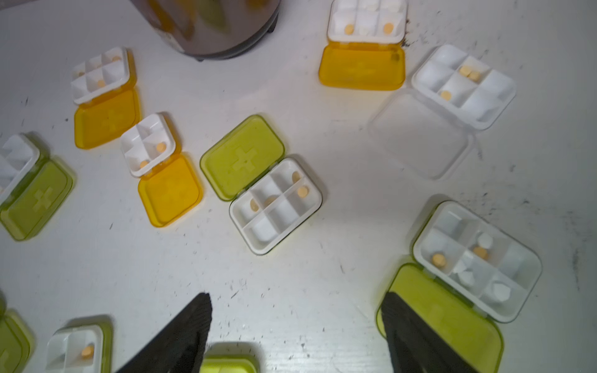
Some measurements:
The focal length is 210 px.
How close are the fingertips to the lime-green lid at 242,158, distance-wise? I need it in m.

approx. 0.202 m

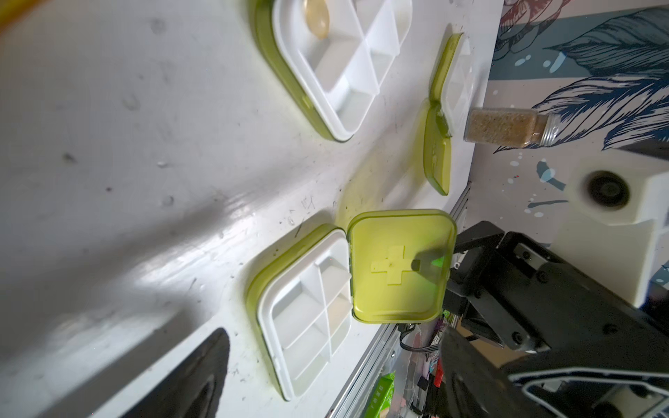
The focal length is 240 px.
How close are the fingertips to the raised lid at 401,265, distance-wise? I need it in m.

approx. 0.082 m

